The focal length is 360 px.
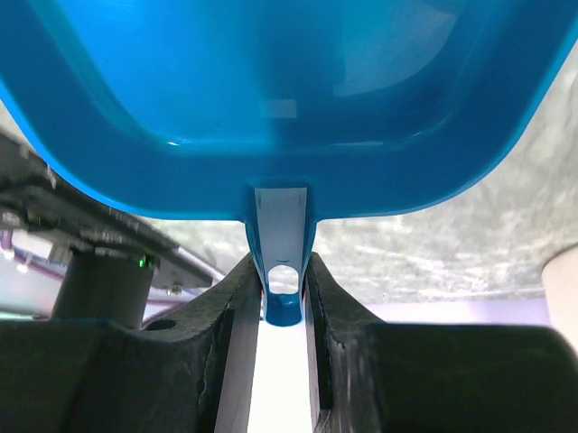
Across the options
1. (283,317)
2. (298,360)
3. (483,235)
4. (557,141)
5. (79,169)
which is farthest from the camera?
(298,360)

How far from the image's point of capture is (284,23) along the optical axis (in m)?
0.099

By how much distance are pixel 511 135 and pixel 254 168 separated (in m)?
0.068

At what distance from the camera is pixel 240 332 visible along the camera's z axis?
0.321 ft

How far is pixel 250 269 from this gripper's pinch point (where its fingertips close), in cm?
3.1

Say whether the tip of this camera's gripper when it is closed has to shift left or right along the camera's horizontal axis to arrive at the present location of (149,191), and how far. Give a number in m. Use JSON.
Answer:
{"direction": "left", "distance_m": 0.036}

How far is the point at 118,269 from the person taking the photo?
0.263 metres

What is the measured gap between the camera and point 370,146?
113 millimetres

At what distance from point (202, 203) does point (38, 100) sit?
4.4 centimetres

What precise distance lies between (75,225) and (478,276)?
341mm

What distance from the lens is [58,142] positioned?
0.272 ft

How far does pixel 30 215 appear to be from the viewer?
235 millimetres

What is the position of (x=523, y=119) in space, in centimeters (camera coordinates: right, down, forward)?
(5.3, -2.2, 8.2)

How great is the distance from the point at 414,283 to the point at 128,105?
322 millimetres

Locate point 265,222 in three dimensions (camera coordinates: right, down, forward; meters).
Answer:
(-0.009, 0.002, 0.109)

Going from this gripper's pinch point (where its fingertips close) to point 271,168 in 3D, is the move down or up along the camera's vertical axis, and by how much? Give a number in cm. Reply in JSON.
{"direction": "up", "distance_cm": 3.3}

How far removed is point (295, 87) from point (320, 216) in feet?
0.129

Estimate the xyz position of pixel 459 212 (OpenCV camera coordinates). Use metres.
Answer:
(0.103, -0.001, 0.223)

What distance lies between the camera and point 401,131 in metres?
0.111

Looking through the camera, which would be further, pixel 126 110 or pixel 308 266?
pixel 308 266

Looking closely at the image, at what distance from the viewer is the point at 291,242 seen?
0.378ft

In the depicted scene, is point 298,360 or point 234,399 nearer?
point 234,399

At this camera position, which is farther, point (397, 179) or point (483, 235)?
point (483, 235)

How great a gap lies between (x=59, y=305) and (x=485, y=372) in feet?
0.944

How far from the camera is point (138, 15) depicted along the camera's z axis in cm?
9.4

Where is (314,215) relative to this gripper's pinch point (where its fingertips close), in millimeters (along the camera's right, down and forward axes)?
(11, -18, -47)

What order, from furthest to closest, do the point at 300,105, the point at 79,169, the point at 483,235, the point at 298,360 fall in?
the point at 298,360 > the point at 483,235 > the point at 300,105 > the point at 79,169
